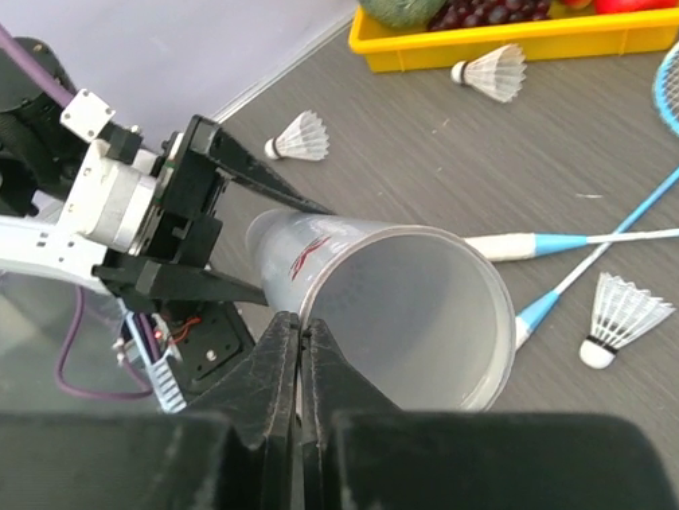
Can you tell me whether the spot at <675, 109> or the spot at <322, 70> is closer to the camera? In this photo, of the spot at <675, 109> and the spot at <322, 70>, the one closer to the camera is the spot at <675, 109>.
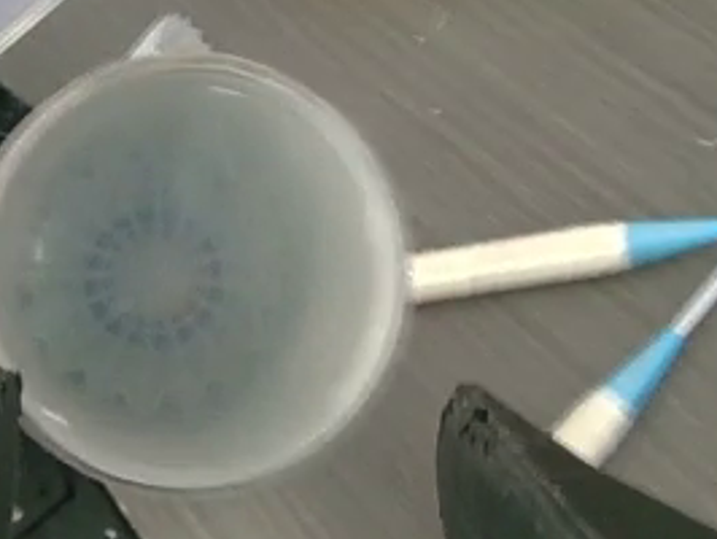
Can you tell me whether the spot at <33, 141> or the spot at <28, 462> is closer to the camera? In this photo, of the spot at <33, 141> and the spot at <28, 462>, the one closer to the camera is the spot at <33, 141>.
